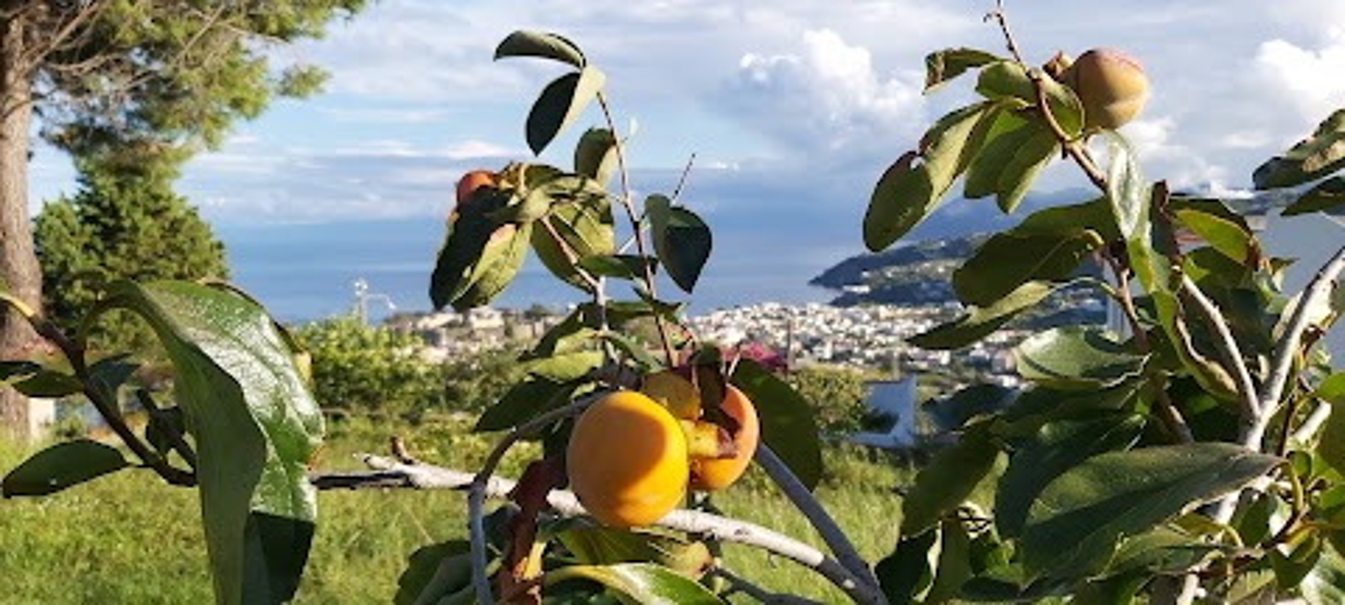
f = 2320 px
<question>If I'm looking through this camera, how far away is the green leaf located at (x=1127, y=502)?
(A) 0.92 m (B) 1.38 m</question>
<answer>(B)</answer>
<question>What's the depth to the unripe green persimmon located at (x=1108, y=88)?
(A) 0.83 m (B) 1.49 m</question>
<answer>(B)</answer>
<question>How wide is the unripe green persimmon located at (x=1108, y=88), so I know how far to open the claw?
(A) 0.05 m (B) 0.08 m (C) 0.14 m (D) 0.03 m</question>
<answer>(A)</answer>
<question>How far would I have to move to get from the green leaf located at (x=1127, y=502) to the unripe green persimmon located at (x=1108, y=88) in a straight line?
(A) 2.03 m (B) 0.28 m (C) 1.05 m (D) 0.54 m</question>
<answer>(B)</answer>
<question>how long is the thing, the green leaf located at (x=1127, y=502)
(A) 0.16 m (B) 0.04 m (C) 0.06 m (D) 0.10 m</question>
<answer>(A)</answer>
